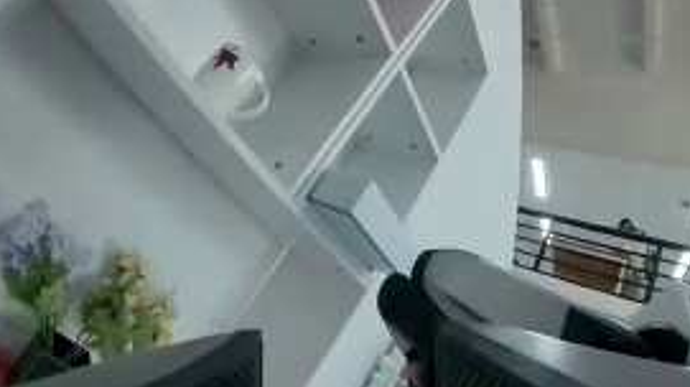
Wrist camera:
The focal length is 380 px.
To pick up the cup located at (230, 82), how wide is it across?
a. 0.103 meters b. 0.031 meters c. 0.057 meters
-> a
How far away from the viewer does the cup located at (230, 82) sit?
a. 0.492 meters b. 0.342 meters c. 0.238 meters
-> a
